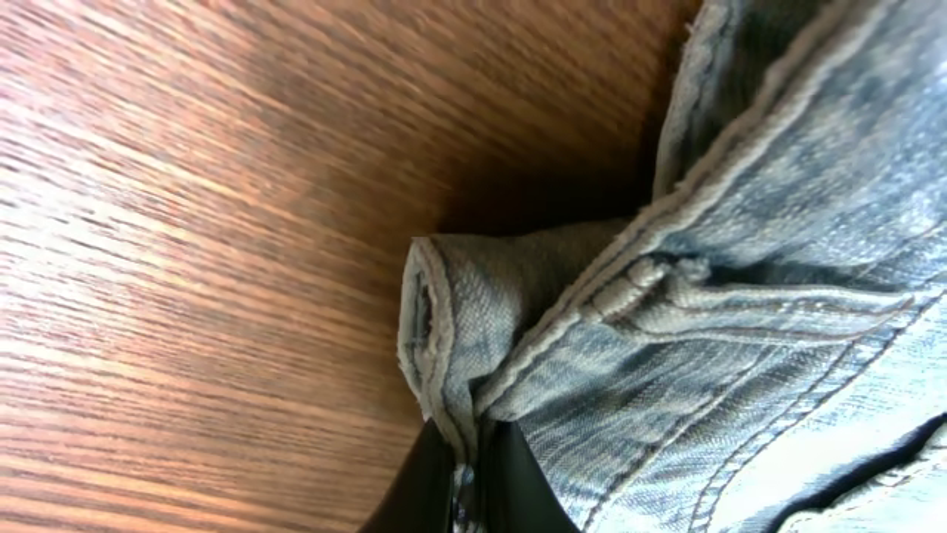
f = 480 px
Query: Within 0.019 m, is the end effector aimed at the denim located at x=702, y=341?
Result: no
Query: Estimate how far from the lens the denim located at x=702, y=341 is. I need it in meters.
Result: 0.089 m
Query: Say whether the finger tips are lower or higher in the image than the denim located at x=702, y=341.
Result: lower
